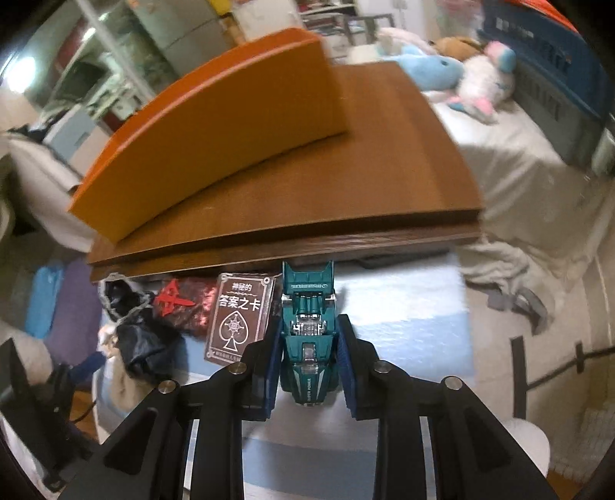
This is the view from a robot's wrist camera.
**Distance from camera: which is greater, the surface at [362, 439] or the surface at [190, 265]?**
My answer is the surface at [190, 265].

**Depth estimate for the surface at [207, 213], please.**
That's 5.7 in.

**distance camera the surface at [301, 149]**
Its depth is about 5.5 in.

